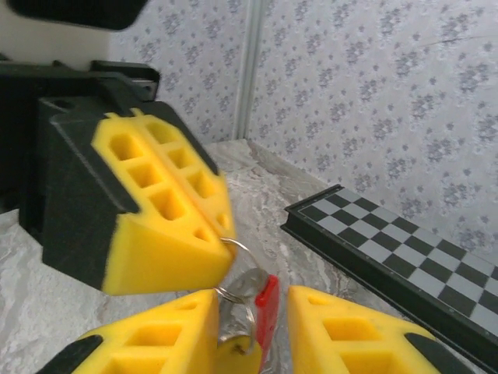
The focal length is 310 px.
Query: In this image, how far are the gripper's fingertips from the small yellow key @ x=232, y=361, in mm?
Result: 25 mm.
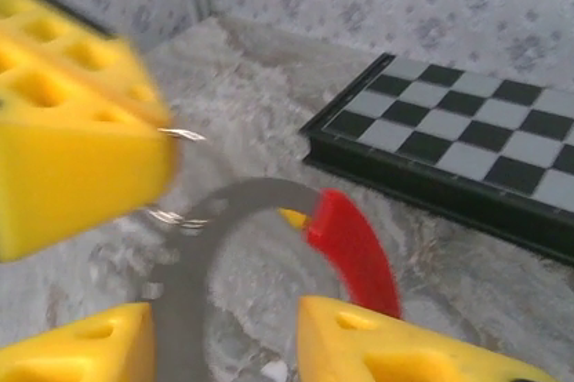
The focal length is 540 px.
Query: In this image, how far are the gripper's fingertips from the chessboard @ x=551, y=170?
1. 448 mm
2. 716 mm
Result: 1.
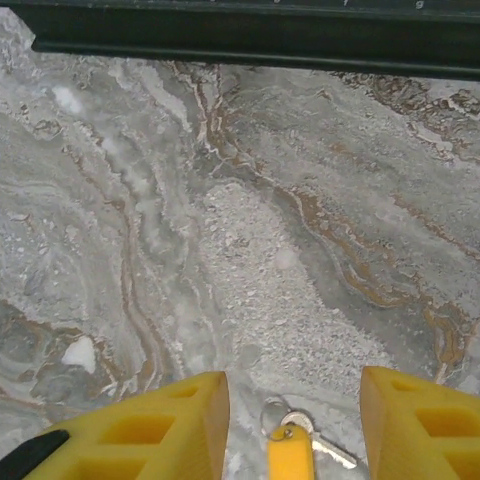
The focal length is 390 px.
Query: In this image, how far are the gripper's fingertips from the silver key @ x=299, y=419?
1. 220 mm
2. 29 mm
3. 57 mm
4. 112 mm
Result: 4.
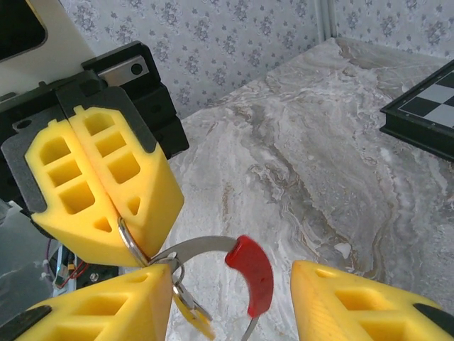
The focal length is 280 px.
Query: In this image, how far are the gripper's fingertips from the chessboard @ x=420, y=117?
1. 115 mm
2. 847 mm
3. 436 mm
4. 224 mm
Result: 3.
